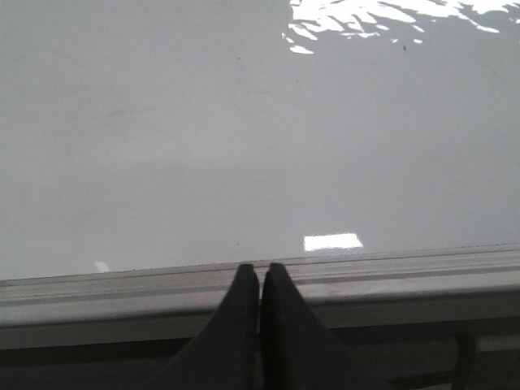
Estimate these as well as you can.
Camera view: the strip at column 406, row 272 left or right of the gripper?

Right

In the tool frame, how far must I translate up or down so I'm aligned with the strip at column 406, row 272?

0.030 meters down

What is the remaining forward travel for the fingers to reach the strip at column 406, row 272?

About 0.055 meters

